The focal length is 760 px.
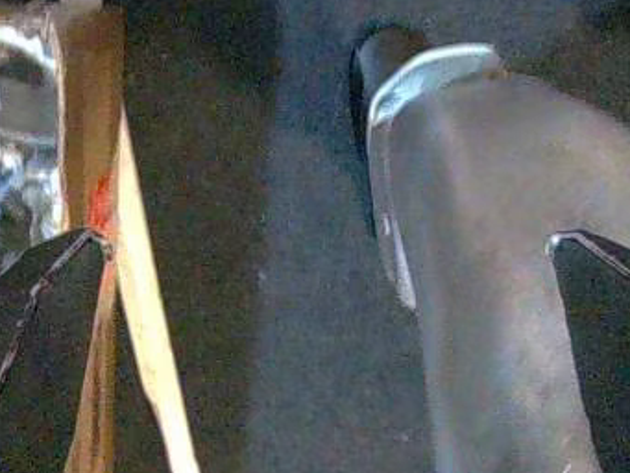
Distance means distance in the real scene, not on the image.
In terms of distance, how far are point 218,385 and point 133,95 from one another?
0.880ft

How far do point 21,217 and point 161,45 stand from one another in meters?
0.176

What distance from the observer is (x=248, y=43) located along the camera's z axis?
23.17 inches

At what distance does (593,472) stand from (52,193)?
473 mm

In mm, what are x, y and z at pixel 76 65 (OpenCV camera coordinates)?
(-144, -103, 440)

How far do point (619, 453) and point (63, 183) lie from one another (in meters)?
0.387

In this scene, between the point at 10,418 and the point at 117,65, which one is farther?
the point at 117,65

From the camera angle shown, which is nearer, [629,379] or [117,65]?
[629,379]

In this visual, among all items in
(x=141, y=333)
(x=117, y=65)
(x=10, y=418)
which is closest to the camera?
(x=10, y=418)

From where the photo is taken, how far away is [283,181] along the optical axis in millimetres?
629

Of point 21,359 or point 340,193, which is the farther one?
point 340,193

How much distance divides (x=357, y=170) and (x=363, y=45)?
10.5 cm

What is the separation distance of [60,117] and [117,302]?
272 millimetres

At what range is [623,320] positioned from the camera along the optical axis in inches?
3.76

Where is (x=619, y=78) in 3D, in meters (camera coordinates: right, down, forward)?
(0.248, -0.130, 0.613)

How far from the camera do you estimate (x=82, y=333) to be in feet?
0.340

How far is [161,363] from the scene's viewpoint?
0.676 metres

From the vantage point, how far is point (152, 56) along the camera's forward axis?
593 mm

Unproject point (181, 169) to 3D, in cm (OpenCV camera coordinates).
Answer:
(-11.2, -5.7, 62.4)

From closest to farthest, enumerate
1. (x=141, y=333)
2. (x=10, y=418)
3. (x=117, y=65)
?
(x=10, y=418) → (x=117, y=65) → (x=141, y=333)

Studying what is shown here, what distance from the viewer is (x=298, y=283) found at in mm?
655

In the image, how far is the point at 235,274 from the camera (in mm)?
654

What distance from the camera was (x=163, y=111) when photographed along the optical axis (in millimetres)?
608
